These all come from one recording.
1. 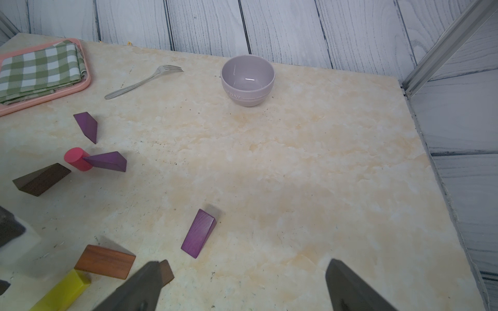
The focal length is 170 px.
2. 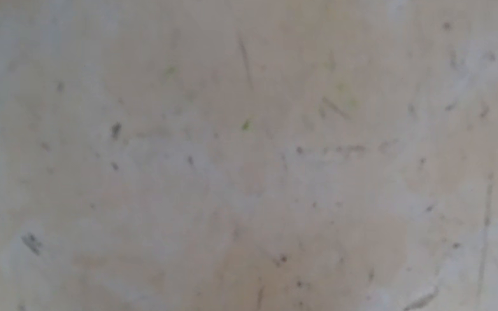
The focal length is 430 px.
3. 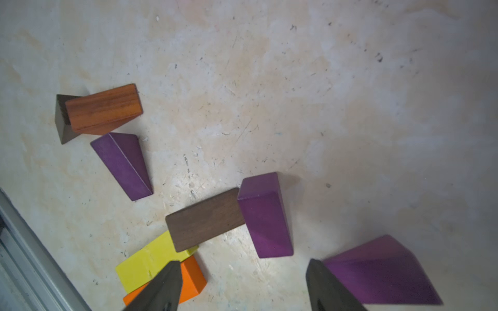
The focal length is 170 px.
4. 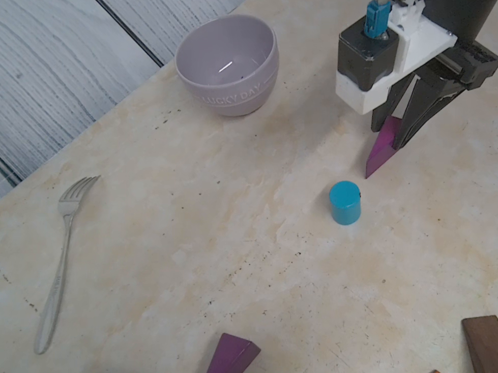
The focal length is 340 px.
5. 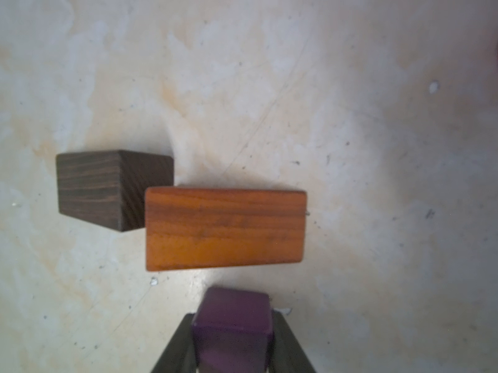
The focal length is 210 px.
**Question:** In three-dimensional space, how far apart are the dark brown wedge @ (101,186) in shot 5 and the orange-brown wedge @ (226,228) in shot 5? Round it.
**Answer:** 0.05 m

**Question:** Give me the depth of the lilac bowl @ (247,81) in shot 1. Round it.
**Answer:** 0.40 m

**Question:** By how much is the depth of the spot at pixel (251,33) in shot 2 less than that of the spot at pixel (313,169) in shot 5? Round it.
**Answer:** 0.02 m

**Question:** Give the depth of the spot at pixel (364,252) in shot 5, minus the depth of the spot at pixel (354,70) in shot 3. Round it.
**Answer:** -0.03 m

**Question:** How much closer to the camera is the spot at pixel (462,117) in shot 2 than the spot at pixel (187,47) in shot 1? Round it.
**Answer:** 0.44 m

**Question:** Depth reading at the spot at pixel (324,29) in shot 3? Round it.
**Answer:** 0.12 m

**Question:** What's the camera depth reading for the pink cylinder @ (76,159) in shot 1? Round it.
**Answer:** 0.30 m

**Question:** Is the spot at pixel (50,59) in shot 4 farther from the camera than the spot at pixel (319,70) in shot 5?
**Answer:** yes

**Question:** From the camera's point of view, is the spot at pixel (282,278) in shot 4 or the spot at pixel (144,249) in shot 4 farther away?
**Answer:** the spot at pixel (144,249) in shot 4

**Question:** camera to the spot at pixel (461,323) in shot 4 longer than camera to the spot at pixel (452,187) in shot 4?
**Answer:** no

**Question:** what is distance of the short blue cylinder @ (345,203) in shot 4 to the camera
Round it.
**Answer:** 0.30 m

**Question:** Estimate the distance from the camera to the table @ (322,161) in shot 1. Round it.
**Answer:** 0.34 m

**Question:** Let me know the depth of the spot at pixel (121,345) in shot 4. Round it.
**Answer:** 0.31 m

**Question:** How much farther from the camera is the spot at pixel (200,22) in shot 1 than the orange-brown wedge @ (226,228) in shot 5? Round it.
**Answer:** 0.38 m

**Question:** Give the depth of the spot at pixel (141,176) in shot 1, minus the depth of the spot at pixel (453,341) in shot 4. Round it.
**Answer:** 0.09 m

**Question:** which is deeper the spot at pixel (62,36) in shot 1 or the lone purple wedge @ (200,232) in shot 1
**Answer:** the spot at pixel (62,36) in shot 1

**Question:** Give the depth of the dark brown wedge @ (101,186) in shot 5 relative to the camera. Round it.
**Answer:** 0.08 m

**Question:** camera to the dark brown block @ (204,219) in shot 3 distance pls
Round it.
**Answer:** 0.14 m

